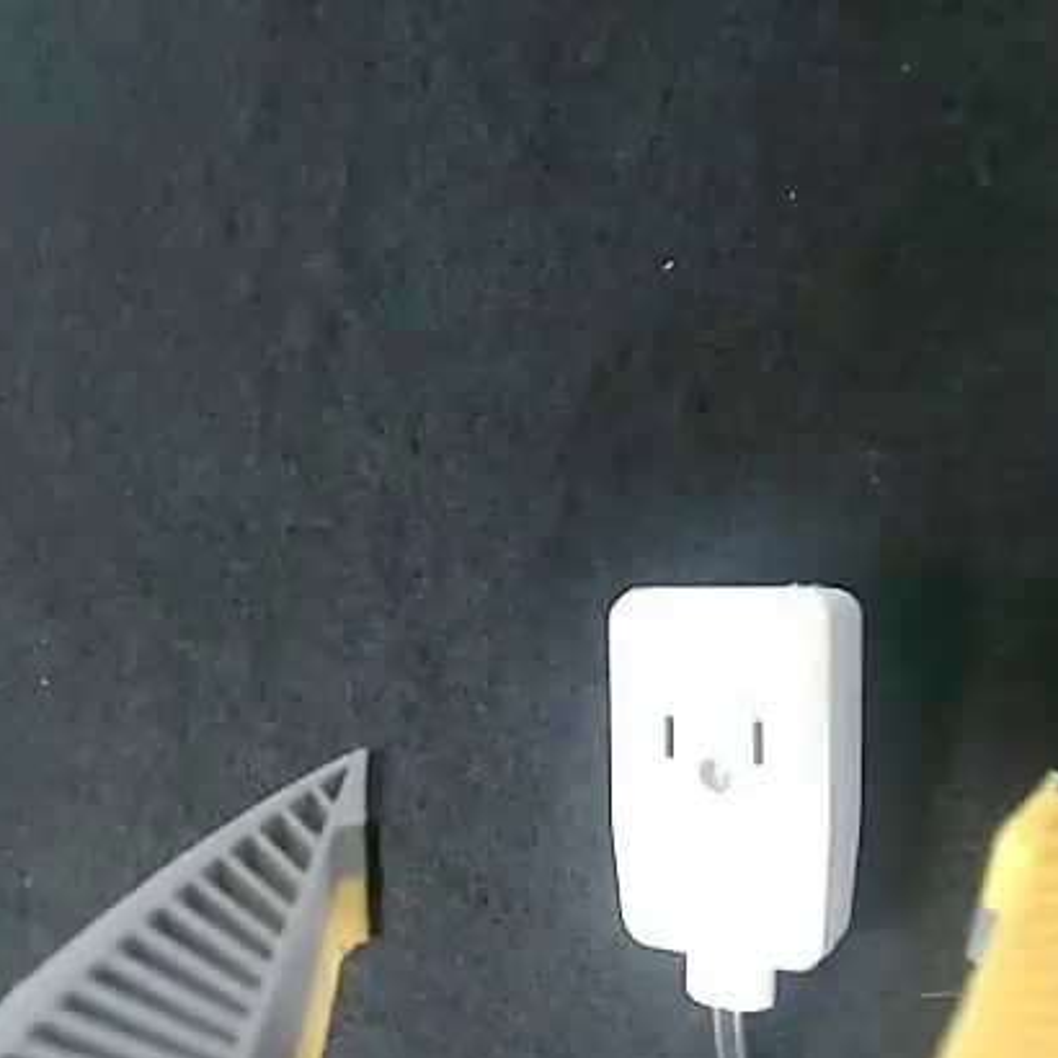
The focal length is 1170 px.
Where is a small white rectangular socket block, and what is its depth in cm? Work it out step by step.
Location: (734, 677)
Opposite edges: (735, 587), (735, 1010)
Apparent span = 1010 - 587 = 423 px
Actual span: about 5.6 cm
Depth = focal length * actual span / apparent span = 1170 * 5.6 / 423 = 15.5 cm
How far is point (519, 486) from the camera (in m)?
0.20
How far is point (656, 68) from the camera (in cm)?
19.7
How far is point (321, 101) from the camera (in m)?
0.24
